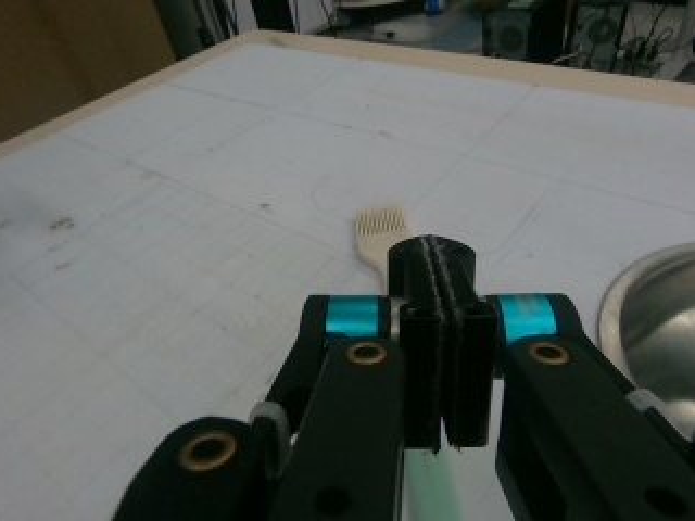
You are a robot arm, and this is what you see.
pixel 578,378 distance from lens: 6.3 centimetres
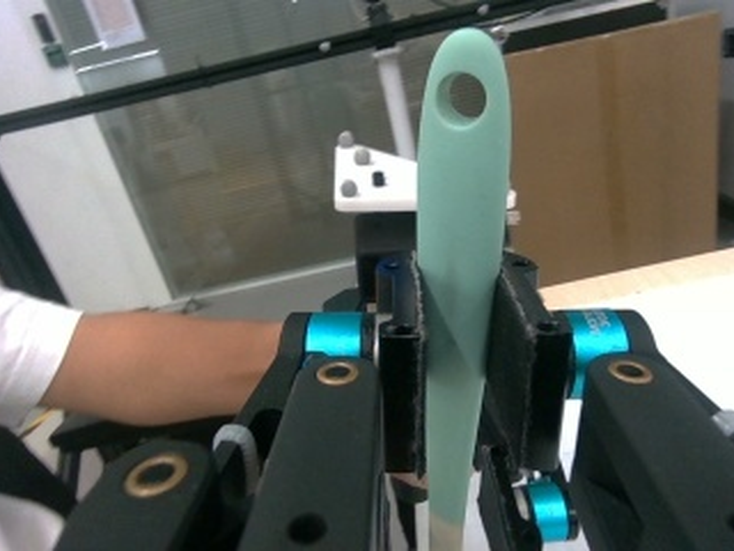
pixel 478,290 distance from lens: 9.9 centimetres
